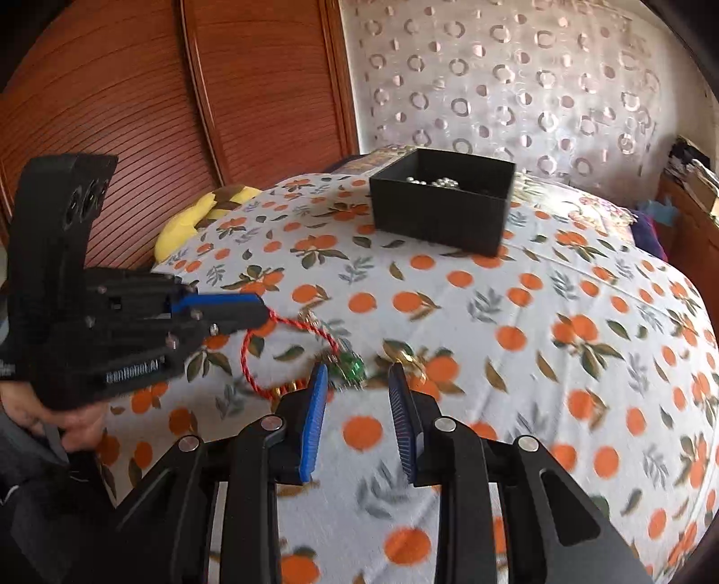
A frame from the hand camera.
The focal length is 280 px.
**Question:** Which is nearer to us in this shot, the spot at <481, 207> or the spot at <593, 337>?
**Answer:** The spot at <593, 337>.

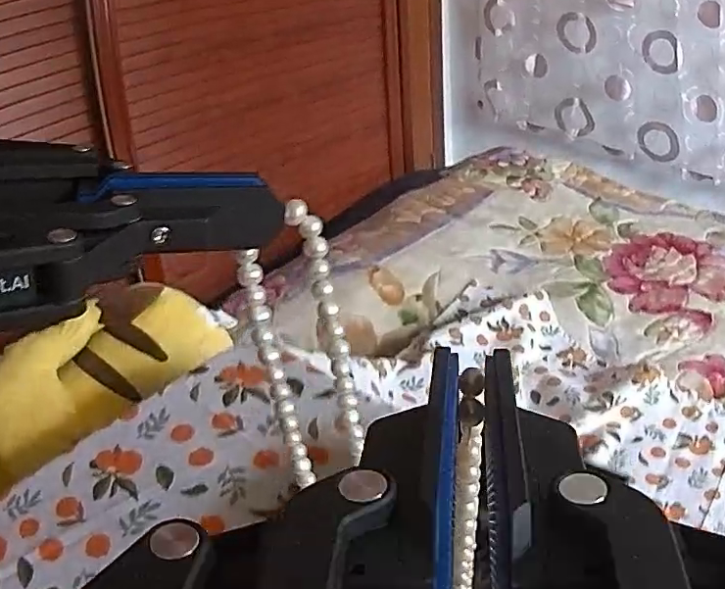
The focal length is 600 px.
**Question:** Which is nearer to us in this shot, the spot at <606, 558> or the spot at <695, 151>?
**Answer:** The spot at <606, 558>.

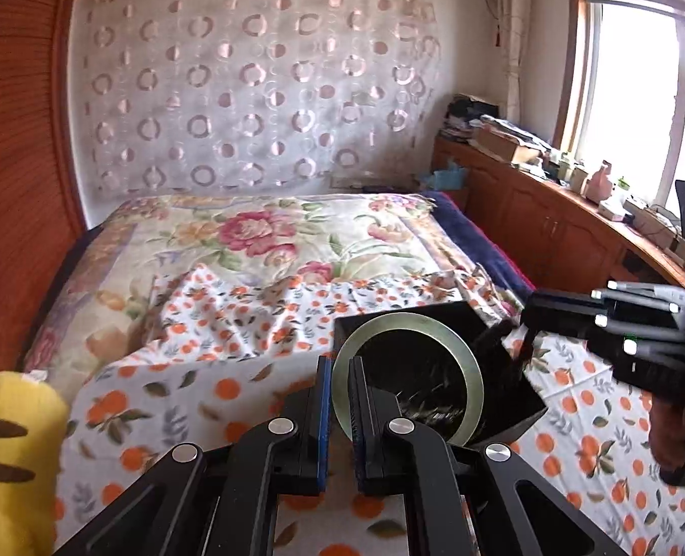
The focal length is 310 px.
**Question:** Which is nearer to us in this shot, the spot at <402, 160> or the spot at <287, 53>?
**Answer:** The spot at <287, 53>.

